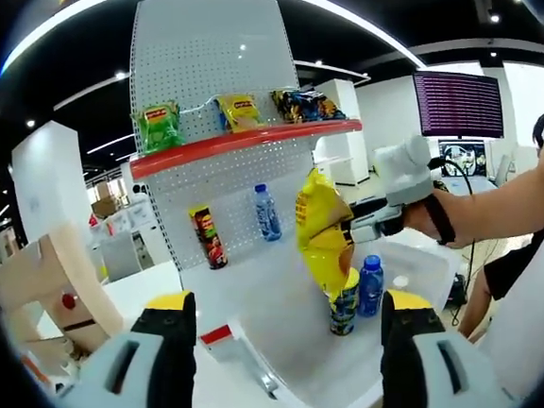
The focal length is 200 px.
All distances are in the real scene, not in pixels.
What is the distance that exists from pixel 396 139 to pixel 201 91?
4791 millimetres

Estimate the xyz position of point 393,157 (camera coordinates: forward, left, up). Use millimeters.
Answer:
(185, -132, 51)

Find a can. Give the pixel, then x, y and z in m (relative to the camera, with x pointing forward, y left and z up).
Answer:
(345,305), at (0.383, -0.160, -0.229)

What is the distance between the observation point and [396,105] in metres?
3.65

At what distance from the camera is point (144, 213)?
7.172ft

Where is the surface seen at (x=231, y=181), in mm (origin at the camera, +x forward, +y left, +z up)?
(725, 149, 81)

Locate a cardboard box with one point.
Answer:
(45,281)

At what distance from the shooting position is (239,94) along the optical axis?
594mm

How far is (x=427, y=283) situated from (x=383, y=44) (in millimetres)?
4115

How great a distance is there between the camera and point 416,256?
361mm

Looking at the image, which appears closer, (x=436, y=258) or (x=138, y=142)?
(x=436, y=258)

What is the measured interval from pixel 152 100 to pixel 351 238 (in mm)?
719

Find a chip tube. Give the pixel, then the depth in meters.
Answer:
(205, 237), 0.580 meters

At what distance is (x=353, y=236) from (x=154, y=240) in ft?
8.64

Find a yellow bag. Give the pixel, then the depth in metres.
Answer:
(239, 112), 0.558 metres

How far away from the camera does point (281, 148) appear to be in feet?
2.65

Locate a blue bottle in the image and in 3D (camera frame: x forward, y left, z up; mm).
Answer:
(369, 284), at (408, -230, -196)

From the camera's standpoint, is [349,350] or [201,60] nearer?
[349,350]

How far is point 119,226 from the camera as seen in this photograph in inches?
77.98

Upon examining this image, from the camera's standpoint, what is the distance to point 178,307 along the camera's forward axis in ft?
0.27

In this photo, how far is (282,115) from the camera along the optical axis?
73.3cm

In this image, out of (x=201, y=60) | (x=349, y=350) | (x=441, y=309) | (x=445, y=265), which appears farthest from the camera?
(x=201, y=60)

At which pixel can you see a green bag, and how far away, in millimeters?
(156, 126), 377 millimeters
